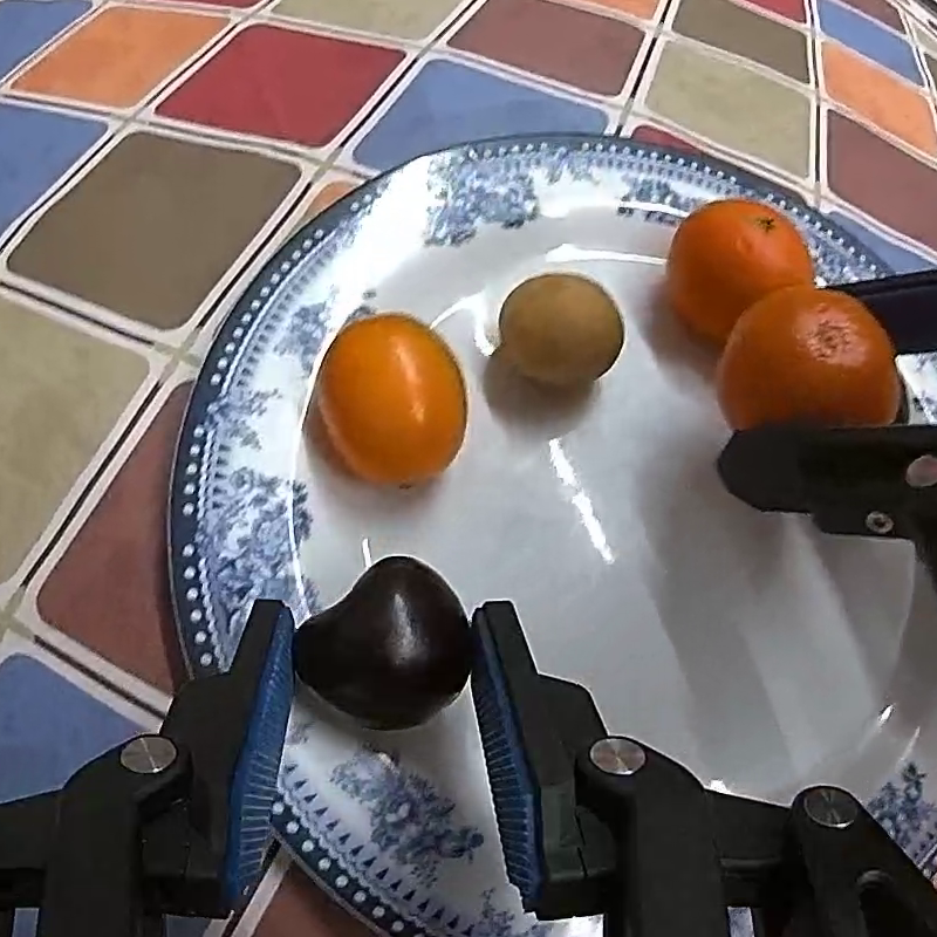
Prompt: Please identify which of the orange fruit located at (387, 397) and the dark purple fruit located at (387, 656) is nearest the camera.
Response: The dark purple fruit, by the look of it.

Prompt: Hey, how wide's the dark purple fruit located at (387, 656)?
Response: About 2.7 centimeters, judging by the image.

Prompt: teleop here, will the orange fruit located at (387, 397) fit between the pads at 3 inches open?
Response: yes

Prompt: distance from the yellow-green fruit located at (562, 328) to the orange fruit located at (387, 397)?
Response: roughly 4.4 centimeters

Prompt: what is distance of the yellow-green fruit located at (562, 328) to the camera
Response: The depth is 15.2 centimeters.

